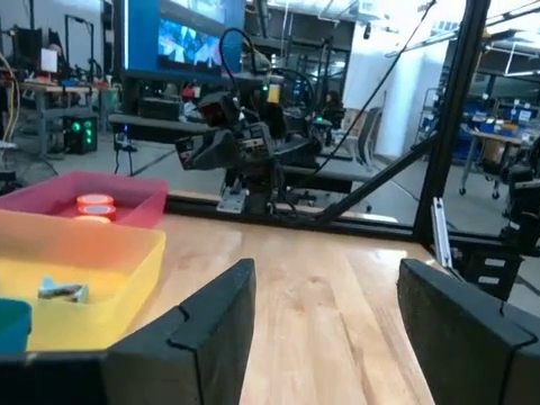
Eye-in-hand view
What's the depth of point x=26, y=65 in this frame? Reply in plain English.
The distance from the camera to point x=26, y=65 is 444.5 cm.
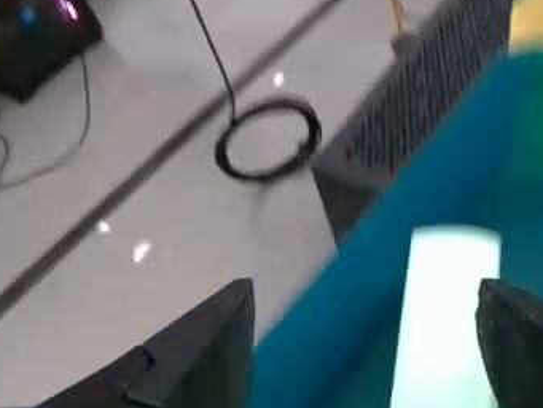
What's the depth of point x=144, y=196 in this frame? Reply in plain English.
The distance from the camera to point x=144, y=196 is 139.3 cm.
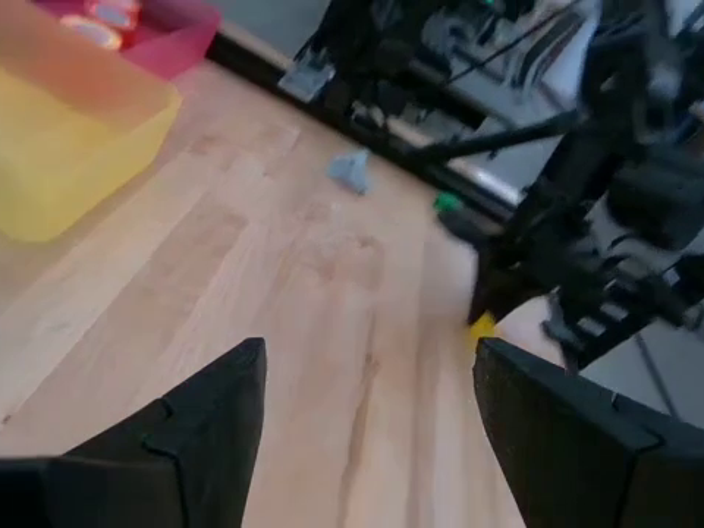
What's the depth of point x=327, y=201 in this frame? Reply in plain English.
The distance from the camera to point x=327, y=201 is 53.4 cm.
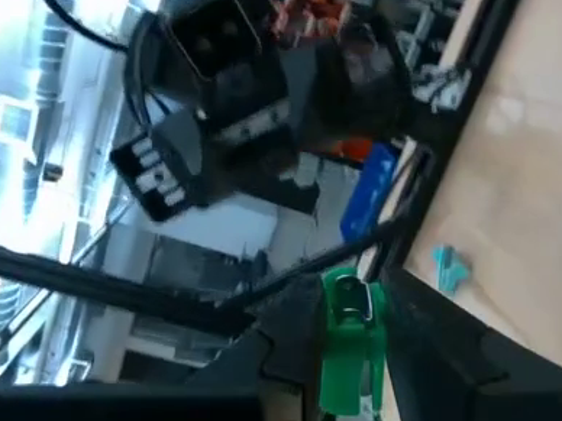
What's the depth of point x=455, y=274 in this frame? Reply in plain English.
The distance from the camera to point x=455, y=274 is 50.7 cm.
